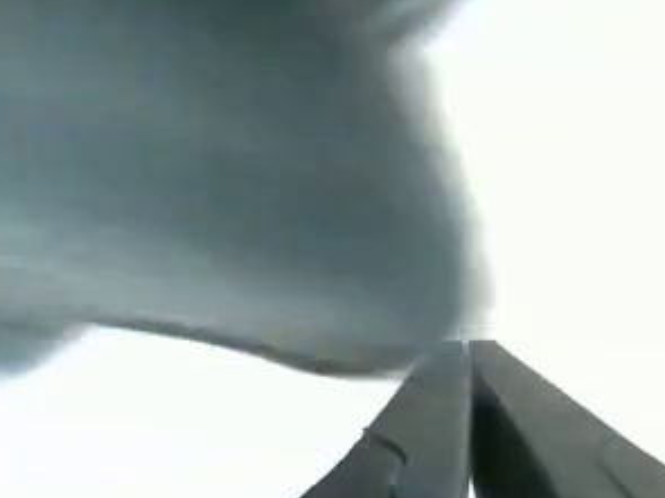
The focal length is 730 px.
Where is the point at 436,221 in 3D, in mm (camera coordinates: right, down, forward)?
(21, -6, 147)

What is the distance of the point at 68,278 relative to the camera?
14.7cm

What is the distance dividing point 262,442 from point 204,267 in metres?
0.045

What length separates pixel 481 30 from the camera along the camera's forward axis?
0.145 m

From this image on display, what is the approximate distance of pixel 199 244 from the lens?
14.2 centimetres

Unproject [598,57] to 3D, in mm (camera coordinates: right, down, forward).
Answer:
(55, -40, 145)

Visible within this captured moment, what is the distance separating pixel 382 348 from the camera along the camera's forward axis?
0.492 ft

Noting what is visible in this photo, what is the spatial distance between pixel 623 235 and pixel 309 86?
0.242 feet

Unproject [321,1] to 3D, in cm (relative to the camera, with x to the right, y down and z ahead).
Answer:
(-0.2, -4.5, 13.2)

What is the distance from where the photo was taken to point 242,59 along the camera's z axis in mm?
132

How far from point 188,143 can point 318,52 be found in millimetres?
29

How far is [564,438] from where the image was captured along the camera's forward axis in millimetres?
70

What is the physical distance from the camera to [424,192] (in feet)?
0.477

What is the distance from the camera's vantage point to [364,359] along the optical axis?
0.498 feet

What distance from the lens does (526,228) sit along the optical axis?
0.153m

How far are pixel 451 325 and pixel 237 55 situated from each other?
0.069 m

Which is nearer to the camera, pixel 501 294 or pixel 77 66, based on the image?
pixel 77 66

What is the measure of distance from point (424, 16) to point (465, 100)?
0.019 meters

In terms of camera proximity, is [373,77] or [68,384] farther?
[68,384]
